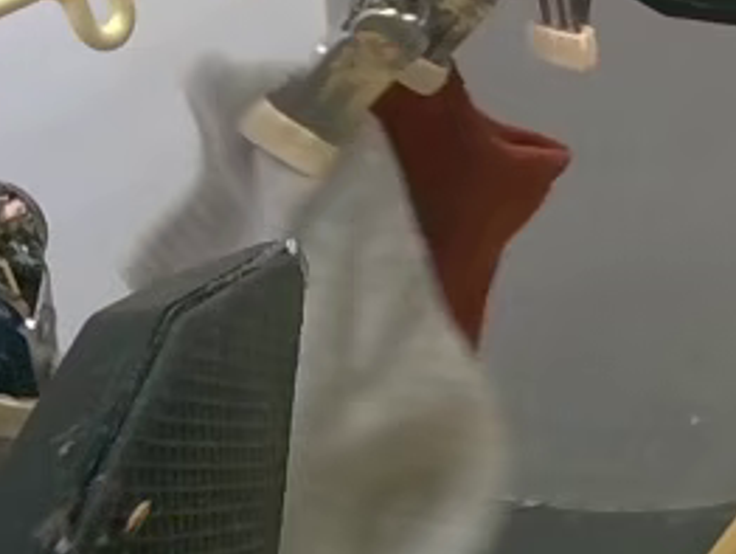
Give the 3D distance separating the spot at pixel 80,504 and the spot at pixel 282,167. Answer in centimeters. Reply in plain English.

A straight line from the spot at pixel 80,504 to the spot at pixel 282,167 would be 16.8 centimeters long.

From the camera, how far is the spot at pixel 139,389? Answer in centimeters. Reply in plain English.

Along the camera's viewing axis, the spot at pixel 139,389 is 7.9 centimeters out.

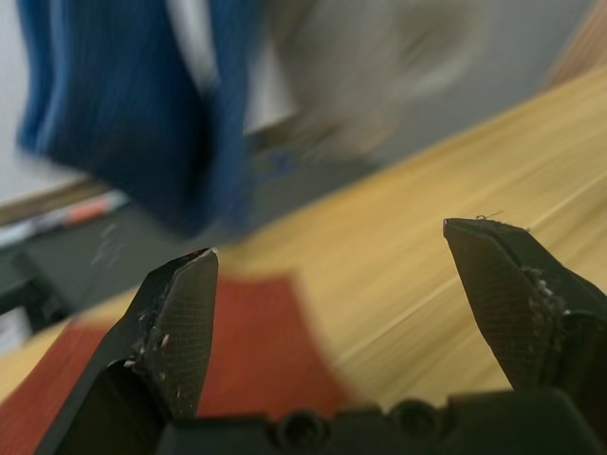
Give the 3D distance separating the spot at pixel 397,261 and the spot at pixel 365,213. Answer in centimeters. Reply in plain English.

A straight line from the spot at pixel 397,261 to the spot at pixel 365,213 would be 4.3 centimeters long.

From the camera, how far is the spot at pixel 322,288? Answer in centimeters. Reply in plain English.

Along the camera's viewing axis, the spot at pixel 322,288 is 23.9 centimeters out.

